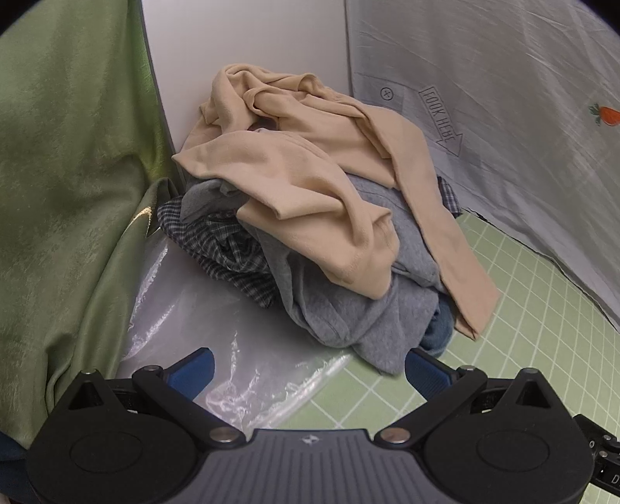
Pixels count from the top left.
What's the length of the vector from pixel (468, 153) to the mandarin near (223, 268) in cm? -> No mandarin in view, so I can't say.
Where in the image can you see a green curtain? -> (69, 193)
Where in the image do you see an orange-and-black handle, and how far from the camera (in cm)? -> I don't see the orange-and-black handle anywhere in the frame.
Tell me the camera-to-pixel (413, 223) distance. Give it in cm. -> That's 29.7 centimeters.
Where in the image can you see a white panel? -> (240, 42)
